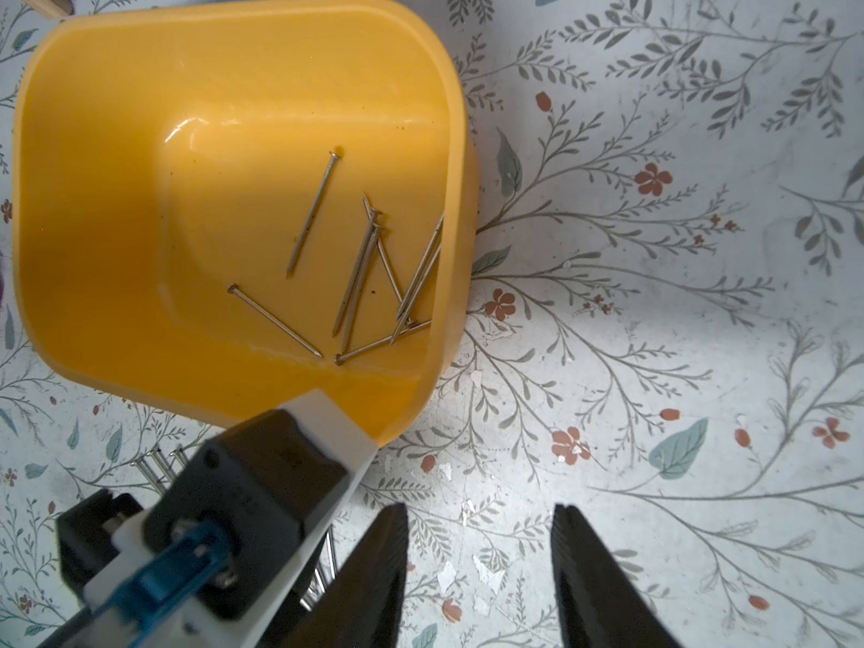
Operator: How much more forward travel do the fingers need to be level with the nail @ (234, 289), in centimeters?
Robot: 15.0 cm along the approach axis.
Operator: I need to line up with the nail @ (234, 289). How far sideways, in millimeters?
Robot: Looks like 160 mm to the left.
